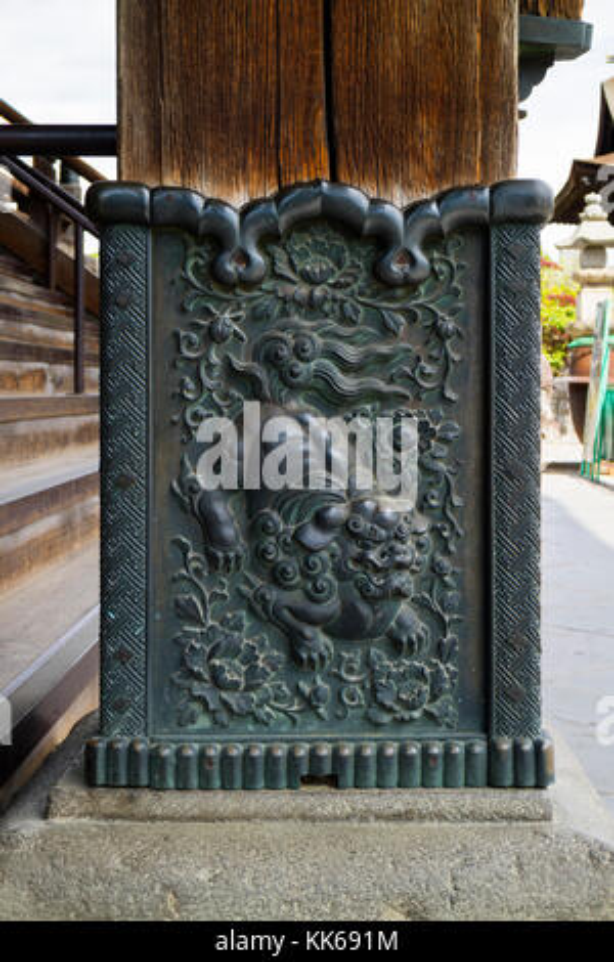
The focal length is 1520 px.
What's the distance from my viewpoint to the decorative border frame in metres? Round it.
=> 2.1 meters
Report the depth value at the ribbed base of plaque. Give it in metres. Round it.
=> 2.1 meters
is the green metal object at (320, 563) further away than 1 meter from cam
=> yes
